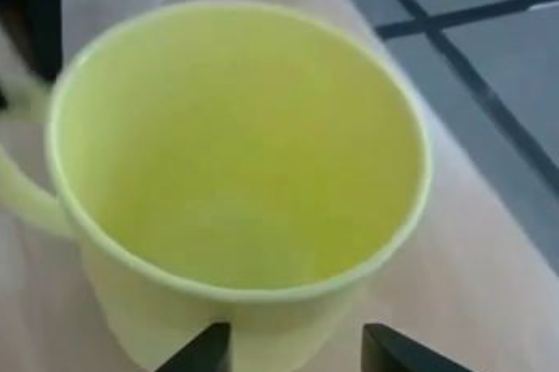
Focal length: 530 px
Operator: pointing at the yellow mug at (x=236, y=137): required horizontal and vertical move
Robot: left by 1.8 cm, up by 3.2 cm
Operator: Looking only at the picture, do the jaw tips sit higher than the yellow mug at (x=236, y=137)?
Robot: no
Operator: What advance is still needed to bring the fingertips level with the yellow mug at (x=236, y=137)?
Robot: around 7.0 cm
